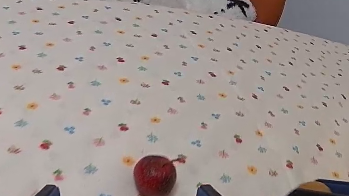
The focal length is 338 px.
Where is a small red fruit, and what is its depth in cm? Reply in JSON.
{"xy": [155, 177], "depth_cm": 18.5}
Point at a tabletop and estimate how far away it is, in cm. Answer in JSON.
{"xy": [42, 90], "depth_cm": 24.7}
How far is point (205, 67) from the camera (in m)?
0.324
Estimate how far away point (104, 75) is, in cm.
27.8
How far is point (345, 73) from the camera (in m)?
0.407
